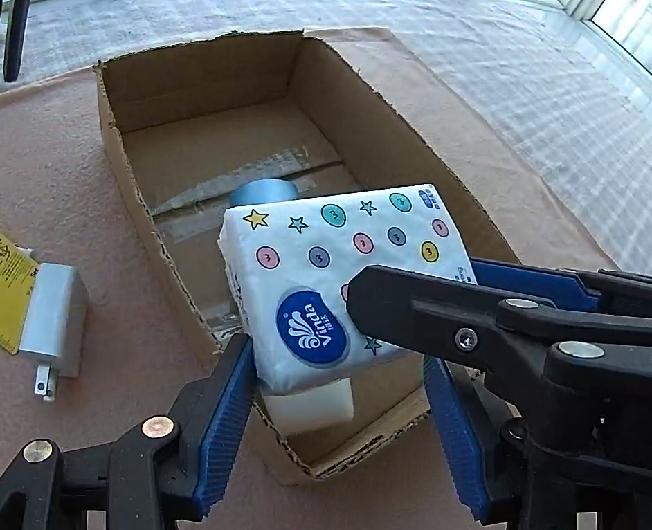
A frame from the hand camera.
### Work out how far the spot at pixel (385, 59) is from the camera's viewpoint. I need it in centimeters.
43.7 centimeters

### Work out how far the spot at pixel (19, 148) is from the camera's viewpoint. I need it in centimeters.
23.9 centimeters

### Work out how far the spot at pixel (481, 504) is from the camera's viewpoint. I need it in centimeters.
6.3 centimeters

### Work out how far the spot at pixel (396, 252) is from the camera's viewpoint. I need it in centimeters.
12.7 centimeters

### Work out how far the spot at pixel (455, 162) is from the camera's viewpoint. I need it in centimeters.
37.1 centimeters

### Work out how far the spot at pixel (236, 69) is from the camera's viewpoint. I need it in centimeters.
28.6 centimeters

